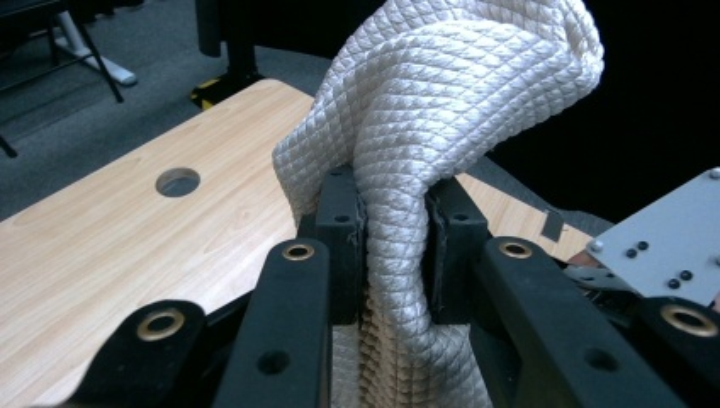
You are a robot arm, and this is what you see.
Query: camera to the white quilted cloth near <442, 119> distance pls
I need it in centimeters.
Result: About 8.7 centimeters.
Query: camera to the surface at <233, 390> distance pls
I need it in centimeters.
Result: About 4.6 centimeters.
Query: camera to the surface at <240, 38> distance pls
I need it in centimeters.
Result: About 136.6 centimeters.
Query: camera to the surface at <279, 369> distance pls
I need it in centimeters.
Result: About 5.3 centimeters.
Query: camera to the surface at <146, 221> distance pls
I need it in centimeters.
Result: About 39.0 centimeters.
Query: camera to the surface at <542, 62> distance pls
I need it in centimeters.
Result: About 8.6 centimeters.
